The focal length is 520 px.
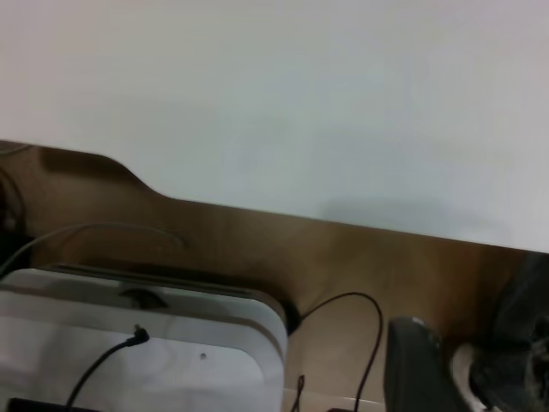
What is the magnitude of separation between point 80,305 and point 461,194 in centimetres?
65.3

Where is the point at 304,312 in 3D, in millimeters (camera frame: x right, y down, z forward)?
(75, 219, 1122)

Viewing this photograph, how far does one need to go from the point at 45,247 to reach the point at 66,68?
832 mm

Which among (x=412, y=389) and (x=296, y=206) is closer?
(x=412, y=389)

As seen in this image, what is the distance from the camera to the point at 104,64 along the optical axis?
0.404 metres

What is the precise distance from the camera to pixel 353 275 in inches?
43.35

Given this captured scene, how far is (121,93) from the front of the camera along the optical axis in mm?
406

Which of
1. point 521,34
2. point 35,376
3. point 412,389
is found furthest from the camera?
point 35,376

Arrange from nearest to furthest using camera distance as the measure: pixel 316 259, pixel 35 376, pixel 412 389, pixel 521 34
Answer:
pixel 412 389 < pixel 521 34 < pixel 35 376 < pixel 316 259

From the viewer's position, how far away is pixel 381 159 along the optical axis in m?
0.402

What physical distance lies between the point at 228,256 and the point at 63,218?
1.195 feet

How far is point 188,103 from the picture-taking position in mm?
404

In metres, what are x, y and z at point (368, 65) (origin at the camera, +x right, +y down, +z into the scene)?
(0.074, -0.110, 0.396)

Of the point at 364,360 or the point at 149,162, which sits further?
the point at 364,360

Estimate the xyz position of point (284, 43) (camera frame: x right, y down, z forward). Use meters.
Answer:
(0.011, -0.127, 0.397)

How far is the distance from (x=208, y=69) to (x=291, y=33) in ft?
0.225

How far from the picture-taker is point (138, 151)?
1.341 ft

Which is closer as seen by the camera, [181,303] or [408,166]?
[408,166]

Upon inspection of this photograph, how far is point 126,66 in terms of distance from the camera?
1.325ft

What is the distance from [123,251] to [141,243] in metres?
0.044

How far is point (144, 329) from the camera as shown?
818 millimetres

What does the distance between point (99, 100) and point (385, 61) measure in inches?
8.72

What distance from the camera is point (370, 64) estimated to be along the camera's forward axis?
1.299 ft
